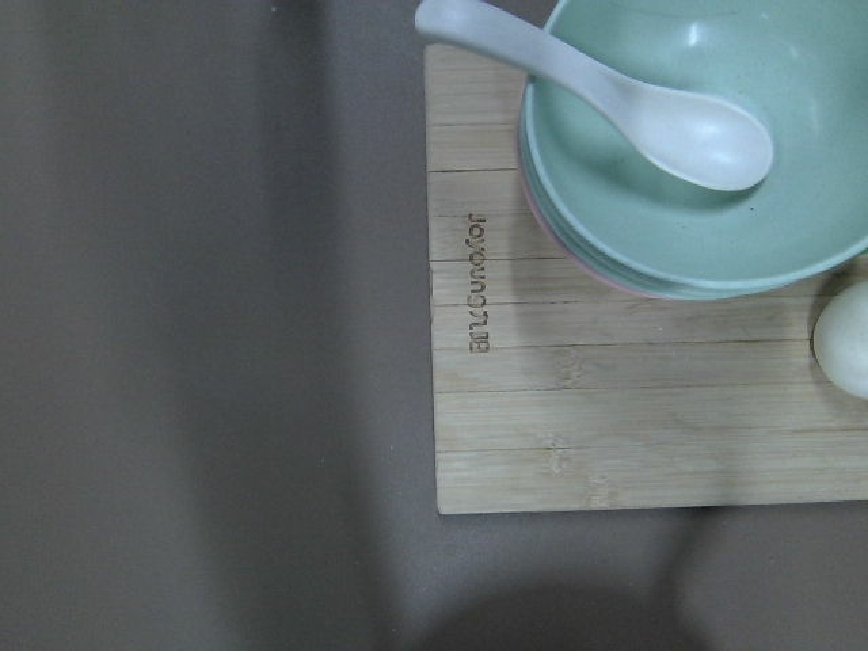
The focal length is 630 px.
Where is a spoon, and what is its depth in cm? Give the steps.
Position in the image: (707, 141)
Opposite edges: (415, 22), (769, 166)
Size in pixels = √((769 - 415)² + (166 - 22)²) = 382 px
Physical size ≈ 15.3 cm
Depth = focal length × physical size / size in pixels = 630 × 15.3 / 382 = 25.2 cm
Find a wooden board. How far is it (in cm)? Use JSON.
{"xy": [586, 396], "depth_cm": 32.9}
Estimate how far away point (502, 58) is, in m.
0.224
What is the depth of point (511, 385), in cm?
32.8
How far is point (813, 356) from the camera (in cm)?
32.8
